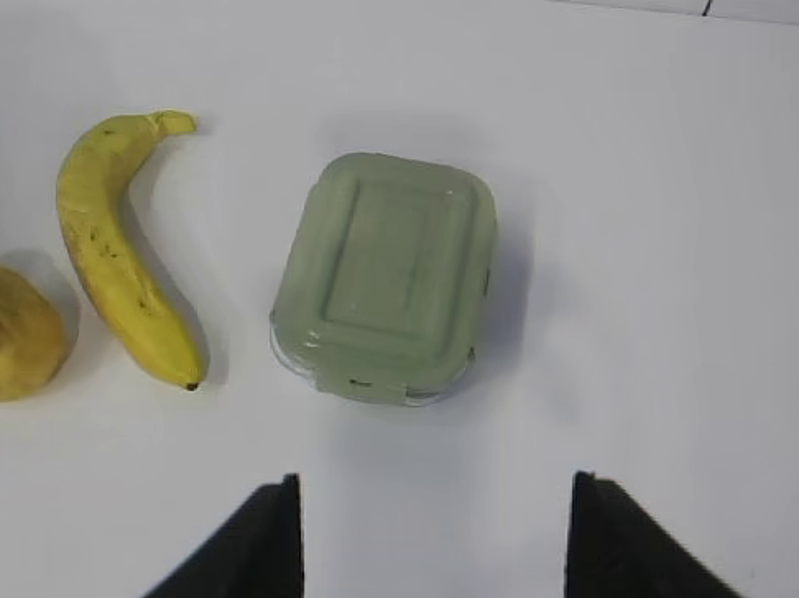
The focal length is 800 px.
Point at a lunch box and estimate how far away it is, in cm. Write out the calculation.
Position in the image: (385, 271)
Opposite edges: (289, 258), (483, 301)
Size in the image = sqrt((483 - 289)^2 + (301 - 258)^2) = 199 px
True size: about 10.3 cm
Distance = focal length * true size / size in the image = 800 * 10.3 / 199 = 41.4 cm
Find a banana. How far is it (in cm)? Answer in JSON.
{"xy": [125, 242], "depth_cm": 44.4}
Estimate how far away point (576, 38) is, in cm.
58.8
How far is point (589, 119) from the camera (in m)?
0.55
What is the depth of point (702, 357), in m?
0.47
